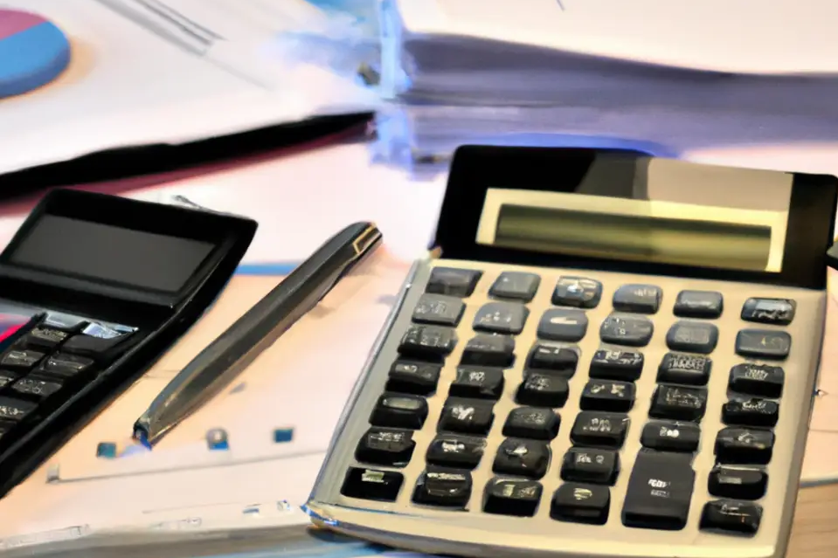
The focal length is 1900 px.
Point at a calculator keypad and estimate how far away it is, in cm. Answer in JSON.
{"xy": [583, 407], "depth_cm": 55.3}
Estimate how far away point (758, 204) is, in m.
0.62
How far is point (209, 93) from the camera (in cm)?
75.1
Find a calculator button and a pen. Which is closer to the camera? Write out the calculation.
Calculator button: at (659, 491), depth ~ 52.0 cm
Pen: at (255, 331), depth ~ 60.4 cm
Comparison: 52.0 < 60.4
Closer to the camera: calculator button
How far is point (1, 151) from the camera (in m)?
0.71
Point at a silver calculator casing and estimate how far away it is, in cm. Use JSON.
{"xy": [543, 528], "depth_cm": 51.6}
